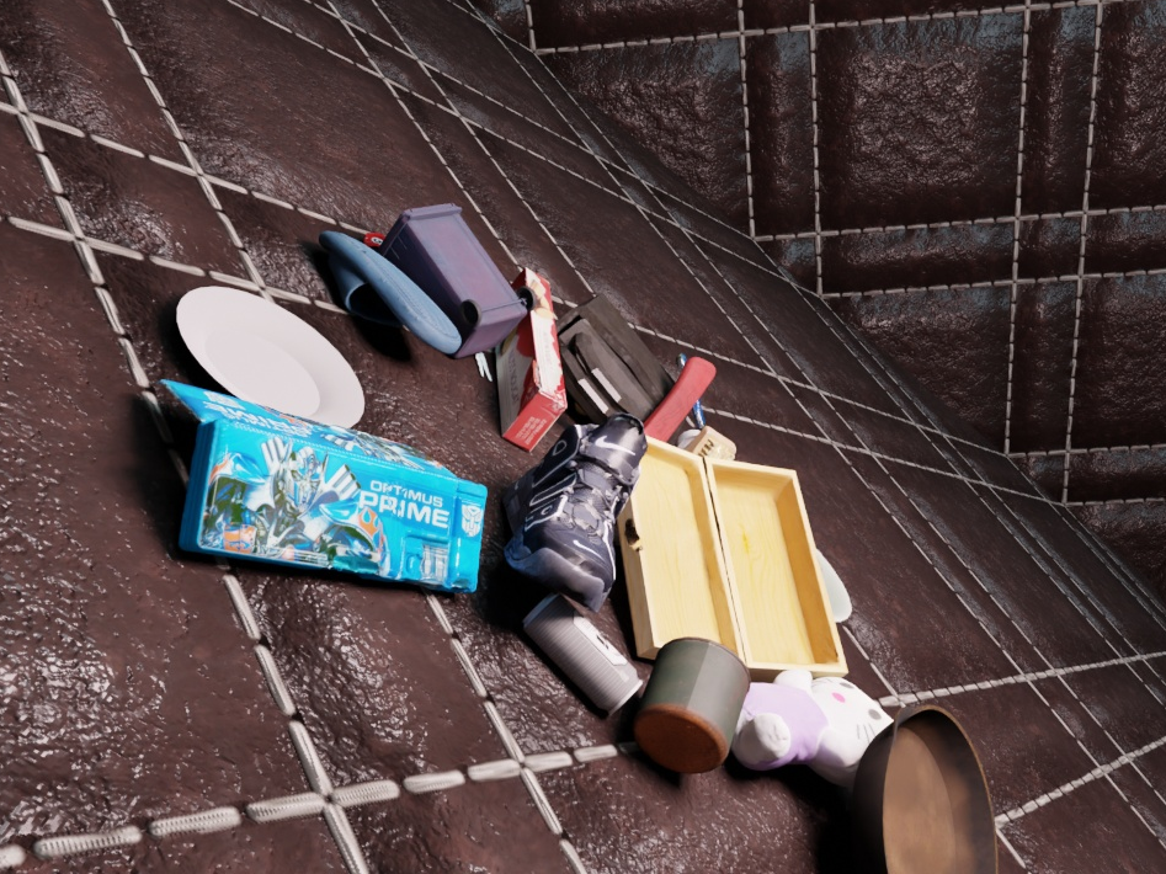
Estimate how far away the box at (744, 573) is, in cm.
116.4
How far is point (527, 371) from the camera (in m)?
1.257
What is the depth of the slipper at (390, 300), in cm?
117.1
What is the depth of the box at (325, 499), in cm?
85.2
